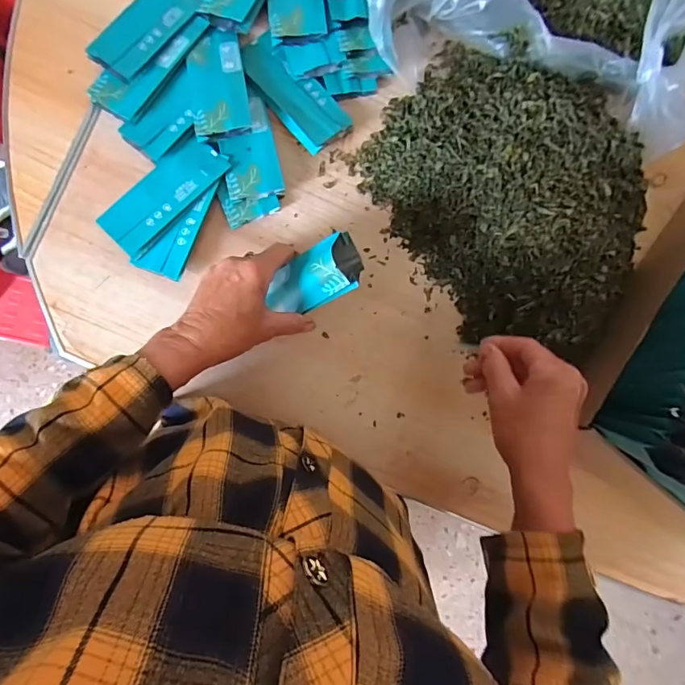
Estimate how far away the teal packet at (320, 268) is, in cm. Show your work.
Edge pixels: (266, 306), (358, 251)
Actual size ~ 9.4 cm
Size in pixels = sqrt((358 - 266)**2 + (306 - 251)**2) = 107 px
Focal length ~ 450 px
Distance = focal length * actual size / size in pixels = 450 * 9.4 / 107 = 39.5 cm
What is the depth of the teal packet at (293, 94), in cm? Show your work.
Edge pixels: (245, 44), (335, 140)
Actual size ~ 13.2 cm
Size in pixels = sqrt((335 - 245)**2 + (140 - 44)**2) = 132 px
Distance = focal length * actual size / size in pixels = 450 * 13.2 / 132 = 45.0 cm
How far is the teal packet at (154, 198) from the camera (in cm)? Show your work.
Edge pixels: (112, 239), (213, 148)
Actual size ~ 13.4 cm
Size in pixels = sqrt((213 - 112)**2 + (239 - 148)**2) = 136 px
Distance = focal length * actual size / size in pixels = 450 * 13.4 / 136 = 44.3 cm
